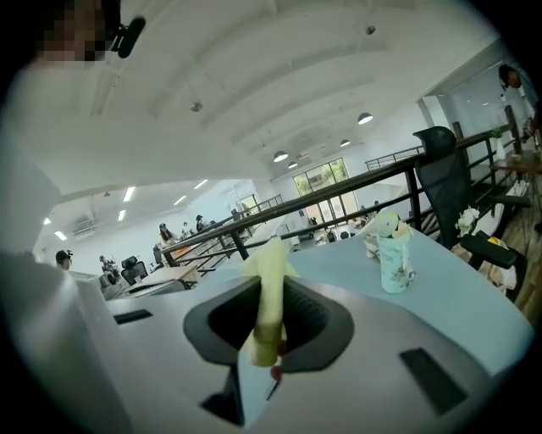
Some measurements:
Where along the depth axis is the cloth @ (272, 292), counting from the camera in m?
~0.1 meters
Distance of the cloth @ (272, 292) relative to the spot at (293, 95) in m?
~4.6 meters
Is the spot at (280, 177) more in the foreground than the spot at (317, 130)? Yes or no?
no
